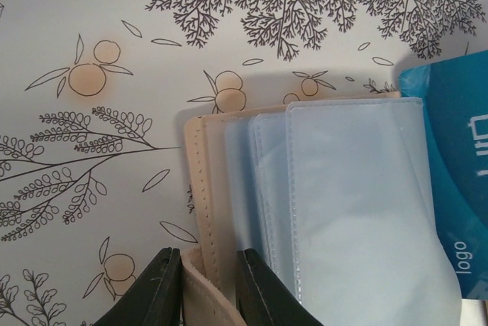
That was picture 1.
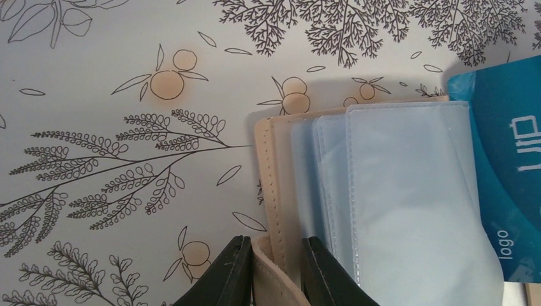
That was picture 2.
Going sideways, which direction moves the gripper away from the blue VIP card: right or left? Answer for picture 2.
left
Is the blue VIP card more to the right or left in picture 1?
right
